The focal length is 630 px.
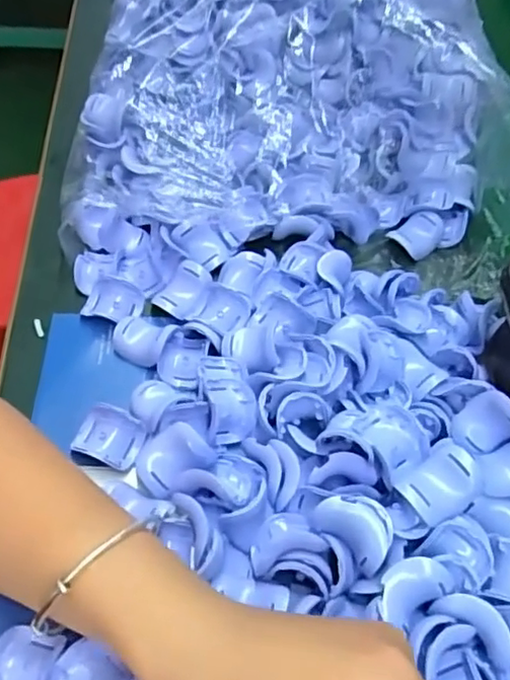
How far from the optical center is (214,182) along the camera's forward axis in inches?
17.55

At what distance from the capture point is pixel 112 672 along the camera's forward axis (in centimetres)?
28.4

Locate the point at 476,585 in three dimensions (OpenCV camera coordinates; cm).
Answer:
(10.1, 11.2, 29.7)

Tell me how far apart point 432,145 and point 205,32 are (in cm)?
20.6

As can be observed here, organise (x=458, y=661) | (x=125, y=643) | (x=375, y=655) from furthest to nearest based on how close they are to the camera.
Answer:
(x=458, y=661) → (x=125, y=643) → (x=375, y=655)

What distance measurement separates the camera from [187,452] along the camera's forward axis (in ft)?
1.087

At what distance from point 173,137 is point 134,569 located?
1.053 ft

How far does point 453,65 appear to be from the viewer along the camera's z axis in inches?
19.92

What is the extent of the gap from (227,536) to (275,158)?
266 mm

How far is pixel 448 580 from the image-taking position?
0.293 meters

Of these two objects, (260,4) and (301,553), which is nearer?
(301,553)

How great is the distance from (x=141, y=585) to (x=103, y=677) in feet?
0.240

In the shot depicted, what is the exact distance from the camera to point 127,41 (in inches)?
20.27

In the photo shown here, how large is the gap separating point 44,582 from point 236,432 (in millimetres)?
144

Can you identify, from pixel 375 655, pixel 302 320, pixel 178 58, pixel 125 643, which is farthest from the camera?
pixel 178 58

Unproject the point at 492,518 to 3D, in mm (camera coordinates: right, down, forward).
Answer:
(117, 88, 321)

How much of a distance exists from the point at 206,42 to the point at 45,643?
45.0 centimetres

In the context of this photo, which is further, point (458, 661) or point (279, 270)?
point (279, 270)

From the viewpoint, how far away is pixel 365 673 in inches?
7.85

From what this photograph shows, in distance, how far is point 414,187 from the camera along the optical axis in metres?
0.476

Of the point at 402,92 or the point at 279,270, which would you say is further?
the point at 402,92

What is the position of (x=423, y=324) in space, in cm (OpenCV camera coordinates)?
(10.3, -1.0, 39.6)

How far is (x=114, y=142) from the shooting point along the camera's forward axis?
0.469 m
